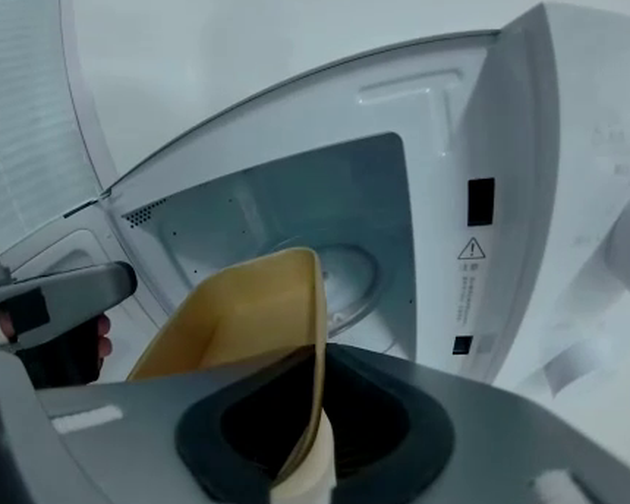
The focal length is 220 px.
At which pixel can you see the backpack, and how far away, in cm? Backpack not found.
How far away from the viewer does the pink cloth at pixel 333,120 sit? Not in frame.
Find the microwave. Give the pixel, then the depth in cm. 296,208, 41.6 centimetres
